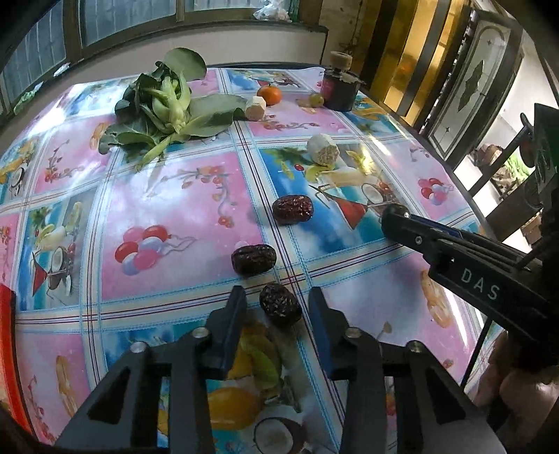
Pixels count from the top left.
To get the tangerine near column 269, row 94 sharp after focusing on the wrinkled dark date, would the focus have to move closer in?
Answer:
No.
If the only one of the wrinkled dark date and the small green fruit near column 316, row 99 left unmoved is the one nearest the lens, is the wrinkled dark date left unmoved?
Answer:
Yes.
